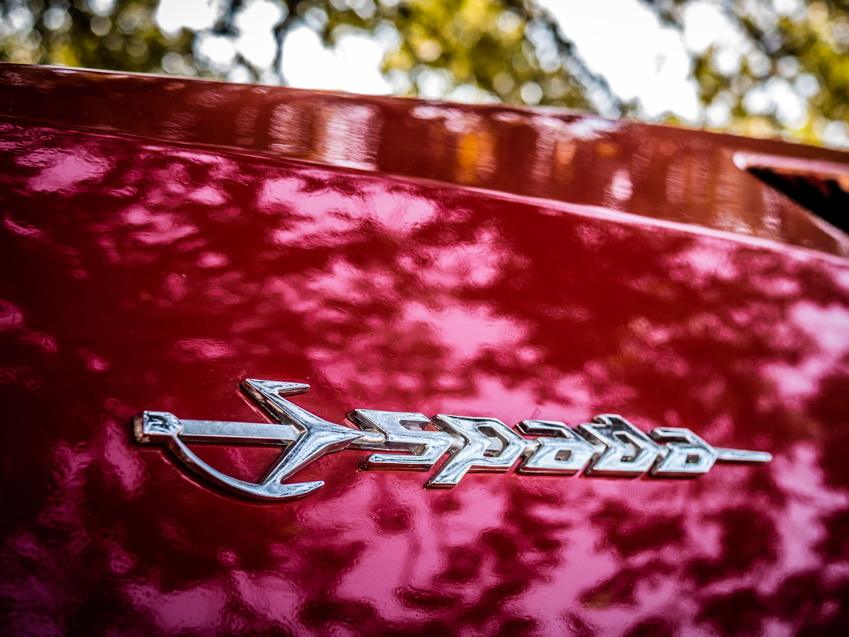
In real life, the chrome script badge at 428,449 is about 170 mm long.
